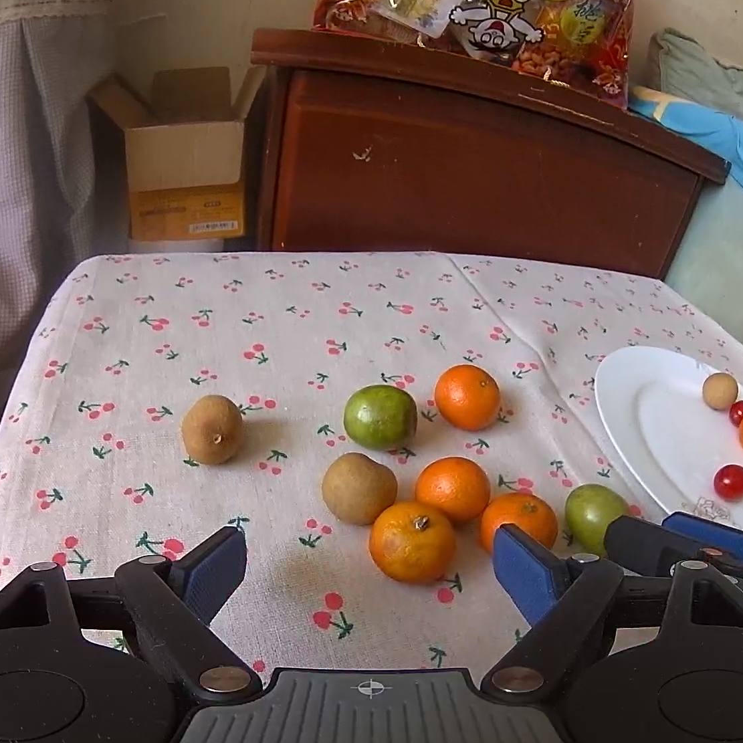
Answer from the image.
At what distance from the camera does the green fruit at <380, 414> appear? (Unit: millimetres) 213 millimeters
Width of the brown kiwi at <213, 420> please. (Unit: millimetres) 26 millimeters
Would you mind estimating how wide the orange at <410, 541> is? (Unit: millimetres) 31 millimeters
Can you see whether the orange at <410, 541> or the brown kiwi at <213, 420> is farther from the camera? the brown kiwi
Measured side to side, is the green fruit at <380, 414> larger than 10 millimeters? yes
